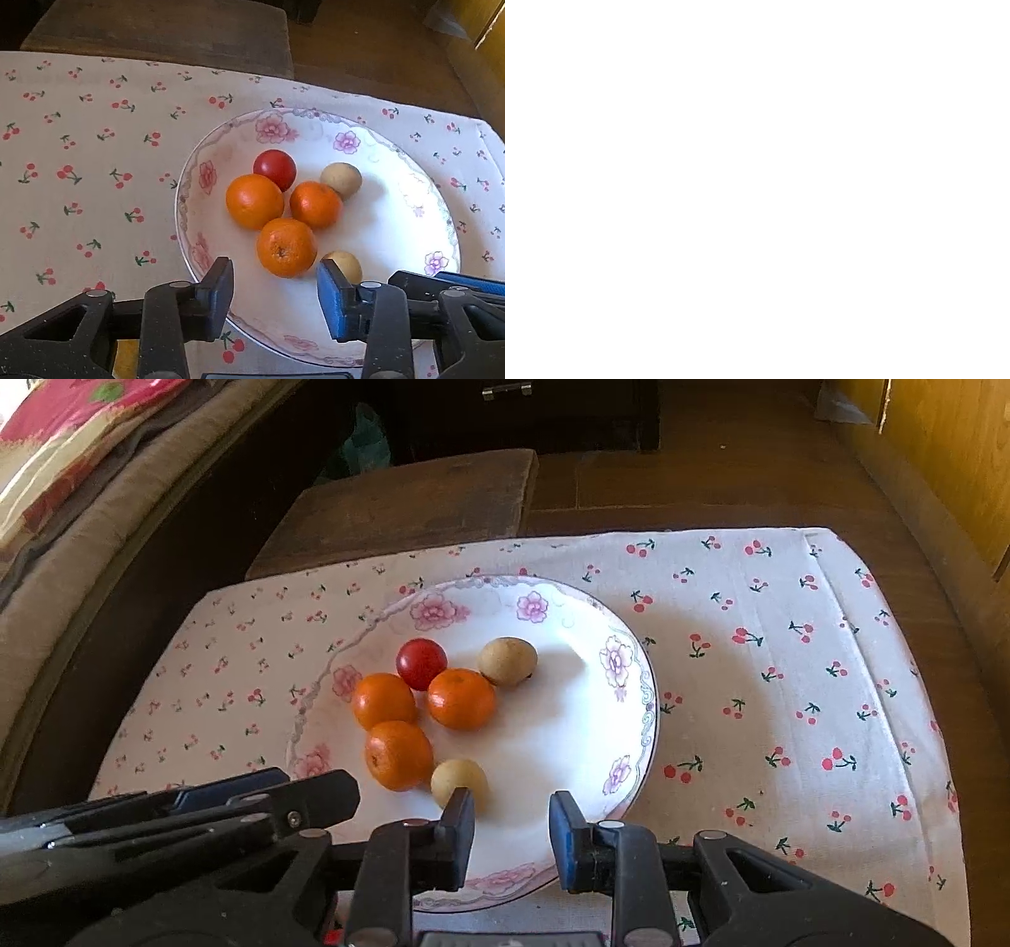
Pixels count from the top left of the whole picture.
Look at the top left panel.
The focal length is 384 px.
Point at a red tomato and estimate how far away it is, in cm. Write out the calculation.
Position in the image: (274, 168)
Edge pixels: (258, 155), (294, 179)
Span in pixels = √((294 - 258)² + (179 - 155)²) = 43 px
Real span ≈ 2.8 cm
Distance from the camera = focal length × real span / span in pixels = 384 × 2.8 / 43 = 25.0 cm
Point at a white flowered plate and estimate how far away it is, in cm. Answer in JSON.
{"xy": [401, 233], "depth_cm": 26.0}
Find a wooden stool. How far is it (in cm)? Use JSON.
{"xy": [160, 22], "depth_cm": 36.1}
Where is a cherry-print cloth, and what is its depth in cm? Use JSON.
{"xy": [22, 181], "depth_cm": 21.3}
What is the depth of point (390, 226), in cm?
26.4
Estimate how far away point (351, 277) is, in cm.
20.7
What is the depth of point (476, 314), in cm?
8.3
